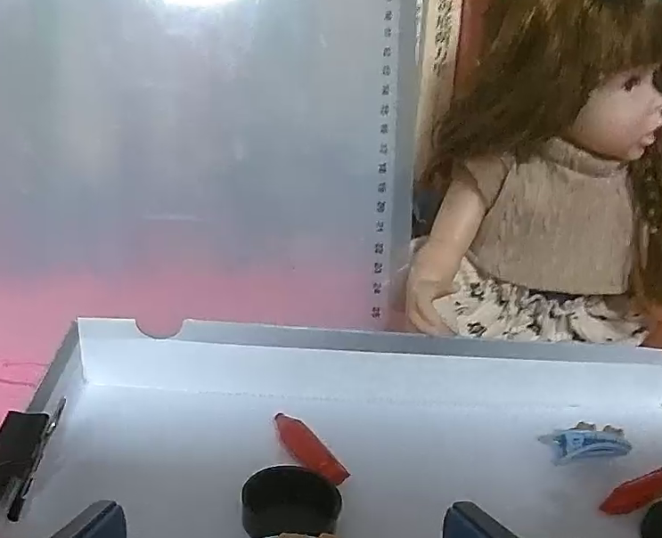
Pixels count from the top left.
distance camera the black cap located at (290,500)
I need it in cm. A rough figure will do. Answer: Roughly 21cm
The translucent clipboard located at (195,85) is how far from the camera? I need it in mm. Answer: Roughly 318mm
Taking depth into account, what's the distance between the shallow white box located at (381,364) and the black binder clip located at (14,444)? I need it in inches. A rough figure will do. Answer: Roughly 6in
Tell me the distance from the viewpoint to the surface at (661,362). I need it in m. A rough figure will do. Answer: Roughly 0.31m
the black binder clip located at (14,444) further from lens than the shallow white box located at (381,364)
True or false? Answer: False
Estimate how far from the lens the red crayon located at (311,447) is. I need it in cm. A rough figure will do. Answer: Roughly 24cm
